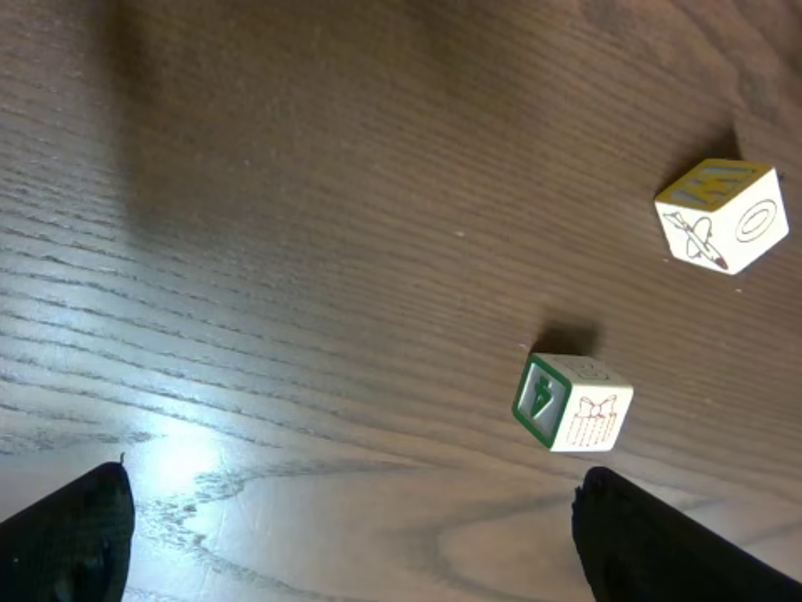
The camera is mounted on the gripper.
- Image up/down needed from the tool axis for the block at (x=720, y=208): up
- the block at (x=720, y=208) left-right relation to gripper: right
- the block at (x=720, y=208) forward separation from the gripper tips along the gripper's pointing direction: 11.8 centimetres
